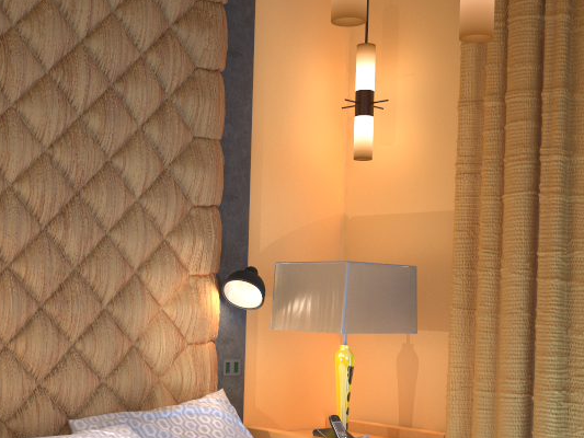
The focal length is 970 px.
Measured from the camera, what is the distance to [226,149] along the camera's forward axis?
14.1ft

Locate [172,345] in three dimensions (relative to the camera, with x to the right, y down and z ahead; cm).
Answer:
(-49, 52, 398)

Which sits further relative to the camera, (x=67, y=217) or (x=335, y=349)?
(x=335, y=349)

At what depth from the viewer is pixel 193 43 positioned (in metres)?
4.15

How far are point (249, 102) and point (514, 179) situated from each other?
1.20 metres

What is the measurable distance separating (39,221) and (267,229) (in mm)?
1273

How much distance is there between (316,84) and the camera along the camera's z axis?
4827 mm

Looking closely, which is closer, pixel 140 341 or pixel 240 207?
pixel 140 341

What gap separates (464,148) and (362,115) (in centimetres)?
57

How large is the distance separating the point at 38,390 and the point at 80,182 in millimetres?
812

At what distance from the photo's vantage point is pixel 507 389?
3.96 metres

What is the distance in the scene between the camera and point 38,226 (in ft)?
11.7

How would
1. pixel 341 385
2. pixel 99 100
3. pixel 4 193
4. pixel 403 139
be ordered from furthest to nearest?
pixel 403 139 → pixel 341 385 → pixel 99 100 → pixel 4 193

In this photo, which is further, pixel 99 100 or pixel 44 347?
pixel 99 100

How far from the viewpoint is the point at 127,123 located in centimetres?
387

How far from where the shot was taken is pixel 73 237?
12.0ft

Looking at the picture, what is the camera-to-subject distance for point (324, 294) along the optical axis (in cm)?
406

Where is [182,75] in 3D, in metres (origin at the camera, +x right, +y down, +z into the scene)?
(-0.46, -0.60, 4.10)

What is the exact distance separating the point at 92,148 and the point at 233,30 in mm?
982

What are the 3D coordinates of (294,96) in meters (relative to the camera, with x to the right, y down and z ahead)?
(0.01, -0.58, 4.71)

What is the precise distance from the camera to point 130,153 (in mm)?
3879

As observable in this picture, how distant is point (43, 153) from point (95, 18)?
58 cm

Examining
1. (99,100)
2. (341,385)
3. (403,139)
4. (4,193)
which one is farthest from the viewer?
(403,139)
